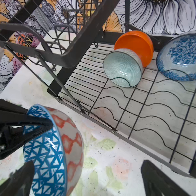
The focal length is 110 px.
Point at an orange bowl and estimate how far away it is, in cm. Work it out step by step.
Position in the image: (138, 42)
Endpoints: (120, 35), (152, 55)
Size in pixels = √((152 - 120)² + (55 - 35)²) = 38 px
Physical size ≈ 9.8 cm
Depth = focal length × physical size / size in pixels = 110 × 9.8 / 38 = 28.4 cm
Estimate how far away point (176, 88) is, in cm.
28.7
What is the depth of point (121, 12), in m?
0.43
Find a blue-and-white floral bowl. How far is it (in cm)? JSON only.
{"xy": [188, 55], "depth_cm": 28.5}
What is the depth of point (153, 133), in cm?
27.3
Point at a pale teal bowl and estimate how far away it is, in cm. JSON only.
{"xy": [122, 67], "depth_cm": 33.5}
